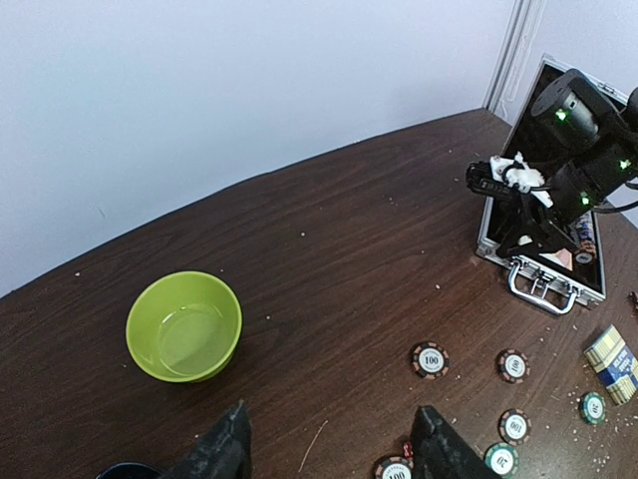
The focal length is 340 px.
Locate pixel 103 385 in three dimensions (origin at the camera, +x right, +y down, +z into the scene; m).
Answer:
(-0.235, 0.142, 0.278)

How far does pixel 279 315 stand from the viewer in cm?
35.2

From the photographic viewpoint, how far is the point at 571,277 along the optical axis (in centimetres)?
36.7

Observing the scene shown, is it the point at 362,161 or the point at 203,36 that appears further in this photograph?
the point at 362,161

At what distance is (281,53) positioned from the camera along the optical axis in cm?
38.7

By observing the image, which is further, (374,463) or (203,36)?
(203,36)

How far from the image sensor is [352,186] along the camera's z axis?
49.1 centimetres

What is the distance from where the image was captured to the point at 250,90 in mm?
400

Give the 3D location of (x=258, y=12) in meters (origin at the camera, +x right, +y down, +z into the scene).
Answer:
(-0.083, -0.284, 0.327)

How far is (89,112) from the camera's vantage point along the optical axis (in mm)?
288

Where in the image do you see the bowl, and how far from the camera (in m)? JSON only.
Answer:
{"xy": [184, 327], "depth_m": 0.319}

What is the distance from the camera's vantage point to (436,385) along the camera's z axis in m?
0.311

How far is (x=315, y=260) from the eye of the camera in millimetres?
400

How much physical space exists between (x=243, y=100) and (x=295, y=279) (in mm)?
245

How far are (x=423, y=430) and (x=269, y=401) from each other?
0.801 feet

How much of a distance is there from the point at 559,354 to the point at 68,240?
2.151 ft

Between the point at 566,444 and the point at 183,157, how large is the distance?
1.915 feet

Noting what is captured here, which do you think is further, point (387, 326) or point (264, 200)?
point (264, 200)
